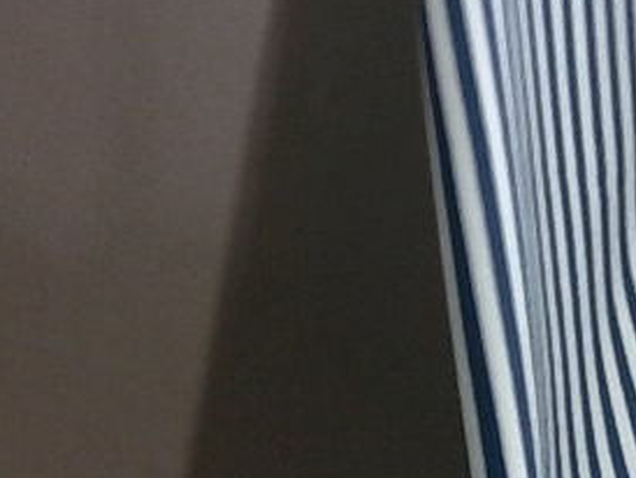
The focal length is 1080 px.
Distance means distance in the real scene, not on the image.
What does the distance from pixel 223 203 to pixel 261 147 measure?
0.013 meters

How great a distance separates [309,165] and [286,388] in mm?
43

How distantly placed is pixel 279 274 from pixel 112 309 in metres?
0.031

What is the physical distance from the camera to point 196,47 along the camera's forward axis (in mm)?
205

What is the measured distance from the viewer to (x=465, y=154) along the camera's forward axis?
16.2 cm

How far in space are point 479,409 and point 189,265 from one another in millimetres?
71

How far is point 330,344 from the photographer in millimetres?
209

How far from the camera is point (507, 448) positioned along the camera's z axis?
6.07 inches

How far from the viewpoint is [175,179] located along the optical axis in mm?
205

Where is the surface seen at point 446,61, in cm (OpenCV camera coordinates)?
(2.0, -2.7, 16.5)

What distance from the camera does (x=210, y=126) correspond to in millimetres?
206

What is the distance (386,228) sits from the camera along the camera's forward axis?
0.692ft

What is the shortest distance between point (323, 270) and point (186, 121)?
38 millimetres

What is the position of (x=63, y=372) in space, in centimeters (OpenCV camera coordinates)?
(-4.5, 2.4, 20.1)

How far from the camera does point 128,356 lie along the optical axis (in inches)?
8.01

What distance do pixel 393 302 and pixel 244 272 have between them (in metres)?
0.029

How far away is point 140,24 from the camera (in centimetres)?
20.3

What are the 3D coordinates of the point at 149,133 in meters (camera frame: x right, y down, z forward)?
(-0.030, -0.019, 0.204)
